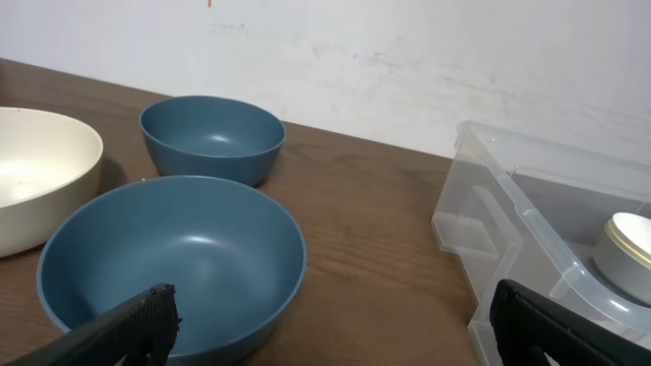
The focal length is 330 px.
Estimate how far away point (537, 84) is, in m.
0.55
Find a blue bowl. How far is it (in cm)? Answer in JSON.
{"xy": [174, 258], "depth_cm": 29.2}
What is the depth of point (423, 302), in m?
0.32
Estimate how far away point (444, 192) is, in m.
0.39
